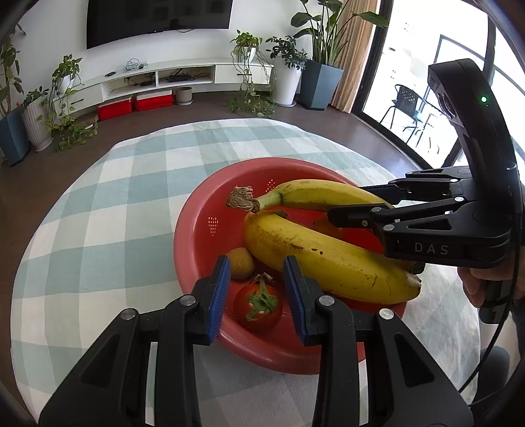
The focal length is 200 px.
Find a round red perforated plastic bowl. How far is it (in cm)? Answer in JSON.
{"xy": [197, 230], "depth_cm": 14.1}
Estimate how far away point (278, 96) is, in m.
1.76
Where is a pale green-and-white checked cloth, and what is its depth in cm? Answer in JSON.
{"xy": [115, 213], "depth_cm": 19.6}
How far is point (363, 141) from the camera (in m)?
1.65
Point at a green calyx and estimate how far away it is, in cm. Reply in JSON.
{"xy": [258, 305], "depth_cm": 11.2}
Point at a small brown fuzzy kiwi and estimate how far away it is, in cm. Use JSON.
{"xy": [241, 263], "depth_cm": 15.5}
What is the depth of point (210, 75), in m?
1.50
